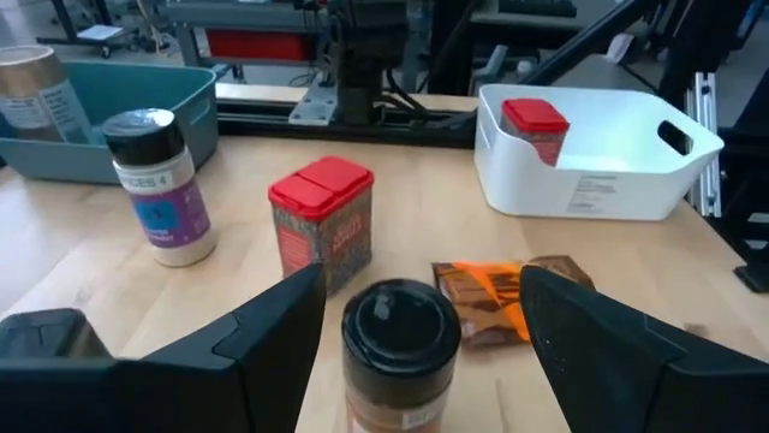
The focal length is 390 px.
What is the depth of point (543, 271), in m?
0.098
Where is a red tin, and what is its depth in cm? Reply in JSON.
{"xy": [321, 223], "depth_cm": 24.1}
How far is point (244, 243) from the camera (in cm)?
32.5
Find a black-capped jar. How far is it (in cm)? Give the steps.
Pixel: (399, 343)
Endpoints: (343, 355), (455, 355)
Span in the image = 455 - 343 = 112 px
Real span ≈ 3.9 cm
Distance = focal length · real span / span in the image = 390 · 3.9 / 112 = 13.6 cm
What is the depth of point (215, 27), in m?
1.852
